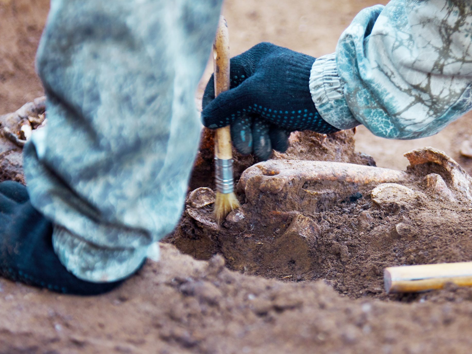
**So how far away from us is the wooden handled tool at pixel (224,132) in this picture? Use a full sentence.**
Measured from the camera, the wooden handled tool at pixel (224,132) is 69.1 centimeters away.

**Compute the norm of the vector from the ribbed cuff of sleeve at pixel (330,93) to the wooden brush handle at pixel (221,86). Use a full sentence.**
The real-world distance between the ribbed cuff of sleeve at pixel (330,93) and the wooden brush handle at pixel (221,86) is approximately 12.9 centimeters.

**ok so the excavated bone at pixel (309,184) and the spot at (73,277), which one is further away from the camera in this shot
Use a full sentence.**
Between the spot at (73,277) and the excavated bone at pixel (309,184), the one that lies farther from the camera is the excavated bone at pixel (309,184).

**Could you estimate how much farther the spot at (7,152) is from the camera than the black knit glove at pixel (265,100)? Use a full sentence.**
Relative to the black knit glove at pixel (265,100), the spot at (7,152) is further back by 11.9 centimeters.

